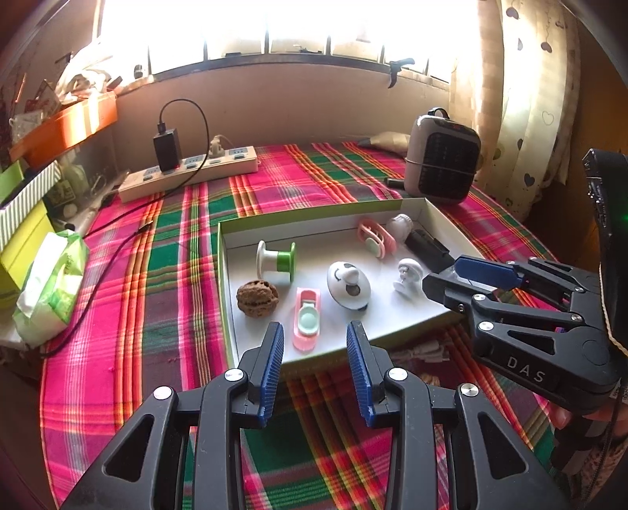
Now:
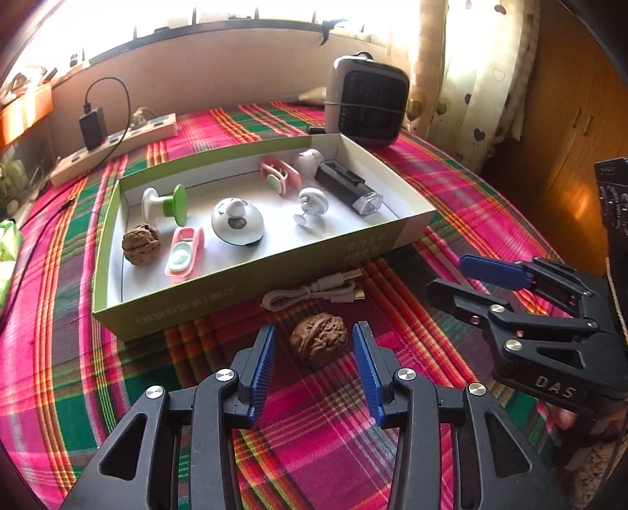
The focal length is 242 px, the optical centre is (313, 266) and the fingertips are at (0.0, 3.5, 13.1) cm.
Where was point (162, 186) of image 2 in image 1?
[264, 236]
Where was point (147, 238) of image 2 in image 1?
[269, 296]
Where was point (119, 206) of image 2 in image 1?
[222, 250]
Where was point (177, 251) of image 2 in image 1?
[304, 315]
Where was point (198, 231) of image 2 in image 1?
[319, 295]
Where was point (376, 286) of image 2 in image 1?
[456, 349]
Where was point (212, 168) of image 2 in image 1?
[313, 223]
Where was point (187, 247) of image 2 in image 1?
[314, 311]
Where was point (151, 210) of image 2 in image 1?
[264, 263]
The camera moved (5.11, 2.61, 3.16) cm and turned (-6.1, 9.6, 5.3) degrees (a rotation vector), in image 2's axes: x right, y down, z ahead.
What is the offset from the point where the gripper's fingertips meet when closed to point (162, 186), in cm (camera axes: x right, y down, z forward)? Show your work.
In image 1: (264, 236)
Lens distortion: too large to triangulate
Depth by eye ~ 18.6 cm
Right of the camera ~ -14.2 cm
Down from the camera ~ -7.5 cm
From the fingertips = (right, down, depth) - fingertips = (-14.2, -7.5, 18.6) - (0.0, 3.5, 13.1) = (-14.2, -11.0, 5.5) cm
Between the fingers? no
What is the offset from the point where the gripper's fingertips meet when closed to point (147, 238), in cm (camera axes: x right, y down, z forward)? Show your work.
In image 1: (269, 296)
Lens distortion: too large to triangulate
Depth by eye ~ 13.2 cm
Right of the camera ~ -11.0 cm
Down from the camera ~ -1.9 cm
From the fingertips = (right, down, depth) - fingertips = (-11.0, -1.9, 13.2) - (0.0, 3.5, 13.1) = (-11.0, -5.4, 0.1) cm
Between the fingers? no
